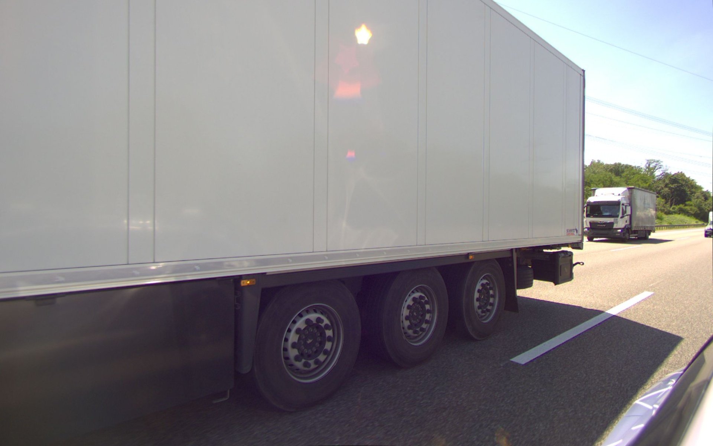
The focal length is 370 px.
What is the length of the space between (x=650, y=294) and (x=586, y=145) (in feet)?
10.6

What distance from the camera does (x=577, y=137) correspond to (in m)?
6.19

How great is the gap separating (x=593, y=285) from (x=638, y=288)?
0.83 metres

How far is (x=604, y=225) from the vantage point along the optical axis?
25.2m

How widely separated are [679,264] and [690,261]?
5.07 ft

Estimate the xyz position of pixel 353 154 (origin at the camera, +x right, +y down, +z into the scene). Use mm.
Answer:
(17, -512, 3050)

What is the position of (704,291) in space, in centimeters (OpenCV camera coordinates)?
(725, 143, 758)

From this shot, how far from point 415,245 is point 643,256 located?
15572mm

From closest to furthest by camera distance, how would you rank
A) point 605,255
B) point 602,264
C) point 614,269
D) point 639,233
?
point 614,269
point 602,264
point 605,255
point 639,233

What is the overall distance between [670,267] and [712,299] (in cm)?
541

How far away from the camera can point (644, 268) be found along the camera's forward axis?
36.4 feet

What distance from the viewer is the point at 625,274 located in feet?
31.7

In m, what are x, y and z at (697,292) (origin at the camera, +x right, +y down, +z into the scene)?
(6.82, 1.40, 7.27)

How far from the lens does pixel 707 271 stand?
10.4 m

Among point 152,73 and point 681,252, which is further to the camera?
point 681,252

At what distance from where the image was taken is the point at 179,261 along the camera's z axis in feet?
6.84

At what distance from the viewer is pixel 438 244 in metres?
3.58

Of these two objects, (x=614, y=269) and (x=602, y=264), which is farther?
(x=602, y=264)

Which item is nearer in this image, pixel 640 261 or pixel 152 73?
pixel 152 73

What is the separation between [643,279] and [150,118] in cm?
1088

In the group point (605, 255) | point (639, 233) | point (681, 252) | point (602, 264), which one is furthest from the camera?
point (639, 233)

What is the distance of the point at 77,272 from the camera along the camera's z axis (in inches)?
69.1

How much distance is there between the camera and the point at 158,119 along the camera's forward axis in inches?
81.5
